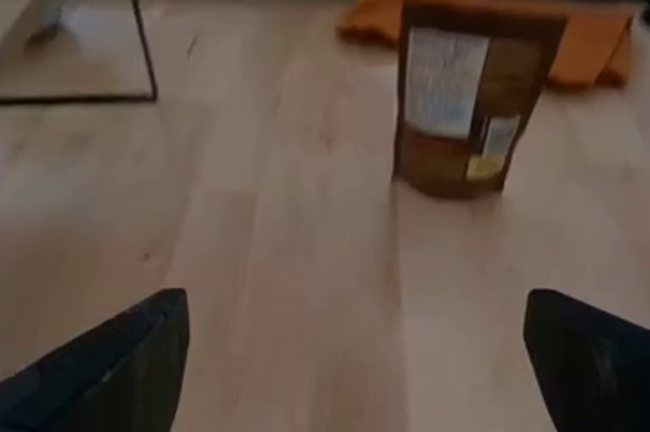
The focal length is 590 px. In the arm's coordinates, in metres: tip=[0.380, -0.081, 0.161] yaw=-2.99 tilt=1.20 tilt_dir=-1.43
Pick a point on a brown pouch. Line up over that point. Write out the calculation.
Brown pouch: at (465, 94)
Where the gripper would land: below the image
Offset right in the image ≈ 0.076 m
Offset up in the image ≈ 0.209 m
Image right, in the arm's axes = (cos(yaw), sin(yaw)) = (cos(-2.99), sin(-2.99)) = (-0.989, -0.151)
Image up, in the arm's axes = (-sin(yaw), cos(yaw)) = (0.151, -0.989)
Move = offset right × image right + offset up × image up = 0.076 × (-0.989, -0.151) + 0.209 × (0.151, -0.989) = (-0.044, -0.218) m
Target = tip + move = (0.380, -0.081) + (-0.044, -0.218) = (0.336, -0.299) m
Distance to move = √((-0.044)² + (-0.218)²) = 0.222 m
Lined up before moving (within 0.02 m)? 0.222 ≥ 0.02, so no
